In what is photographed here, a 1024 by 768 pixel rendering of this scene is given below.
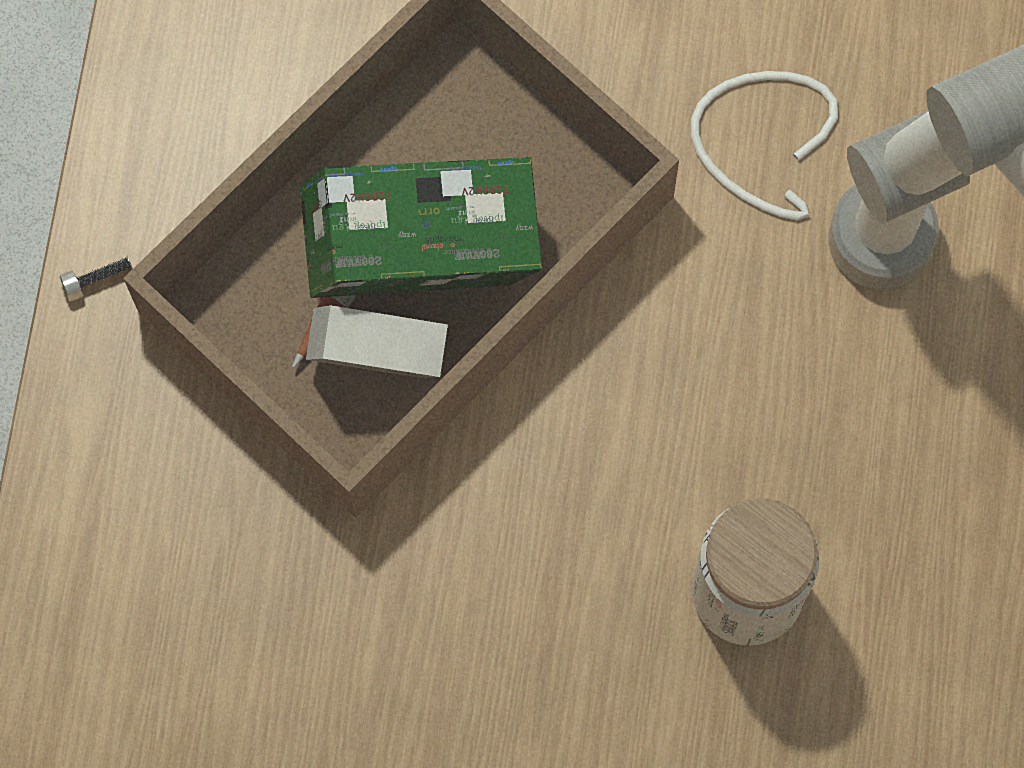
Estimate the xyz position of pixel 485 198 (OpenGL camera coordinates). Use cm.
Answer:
(-1.7, 11.7, -188.1)

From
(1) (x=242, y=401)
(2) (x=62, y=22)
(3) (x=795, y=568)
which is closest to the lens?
(3) (x=795, y=568)

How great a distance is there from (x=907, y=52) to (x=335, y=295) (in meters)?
0.421

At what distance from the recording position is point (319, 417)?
193.4cm

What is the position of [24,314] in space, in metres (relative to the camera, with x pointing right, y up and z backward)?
(-0.456, 0.065, -2.794)

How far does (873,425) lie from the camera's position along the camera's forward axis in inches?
76.14

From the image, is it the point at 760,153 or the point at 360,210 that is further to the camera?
the point at 760,153

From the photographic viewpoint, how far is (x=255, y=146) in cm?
198.6

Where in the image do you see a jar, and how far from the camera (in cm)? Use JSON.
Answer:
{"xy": [755, 571], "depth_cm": 178.2}

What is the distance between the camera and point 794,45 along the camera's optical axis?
200.3 cm

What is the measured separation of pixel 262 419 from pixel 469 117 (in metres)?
0.255

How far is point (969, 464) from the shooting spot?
1927 mm

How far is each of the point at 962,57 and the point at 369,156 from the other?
402 mm

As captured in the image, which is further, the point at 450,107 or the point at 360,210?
the point at 450,107

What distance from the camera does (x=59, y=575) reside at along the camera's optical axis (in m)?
1.911

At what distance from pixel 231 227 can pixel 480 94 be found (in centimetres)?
19.0

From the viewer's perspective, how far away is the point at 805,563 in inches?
70.20

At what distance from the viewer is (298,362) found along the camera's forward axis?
1934 millimetres
